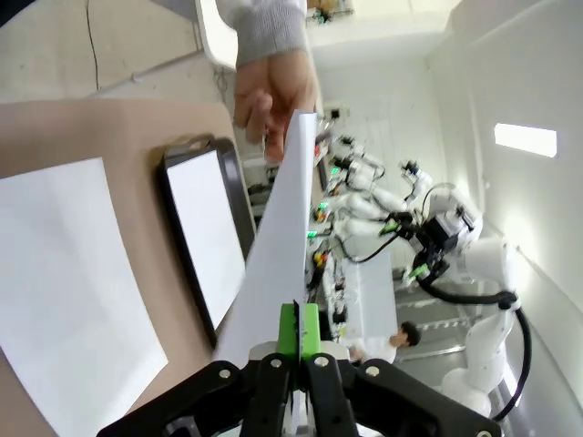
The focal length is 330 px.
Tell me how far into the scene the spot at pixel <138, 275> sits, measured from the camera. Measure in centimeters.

The camera is 39.8 cm from the spot at pixel <138, 275>.

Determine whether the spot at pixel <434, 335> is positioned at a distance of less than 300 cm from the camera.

no

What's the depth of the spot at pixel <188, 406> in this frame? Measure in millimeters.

Its depth is about 86 mm.

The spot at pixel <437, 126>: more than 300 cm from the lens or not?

yes

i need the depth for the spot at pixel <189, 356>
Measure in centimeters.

Roughly 47.7 cm from the viewpoint.

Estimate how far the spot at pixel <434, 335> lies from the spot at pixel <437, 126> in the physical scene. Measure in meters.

Best guess: 3.187 m.

